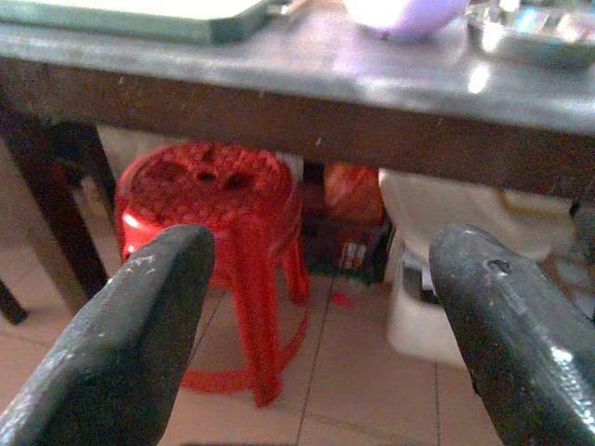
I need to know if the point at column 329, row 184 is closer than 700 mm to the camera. no
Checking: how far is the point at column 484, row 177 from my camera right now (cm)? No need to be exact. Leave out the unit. 33
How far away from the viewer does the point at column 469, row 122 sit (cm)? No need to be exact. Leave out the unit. 29
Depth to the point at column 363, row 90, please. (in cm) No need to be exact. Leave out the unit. 29
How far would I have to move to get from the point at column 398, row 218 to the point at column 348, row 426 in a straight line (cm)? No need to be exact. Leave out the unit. 46
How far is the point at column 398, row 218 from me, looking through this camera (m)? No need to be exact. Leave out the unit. 0.84
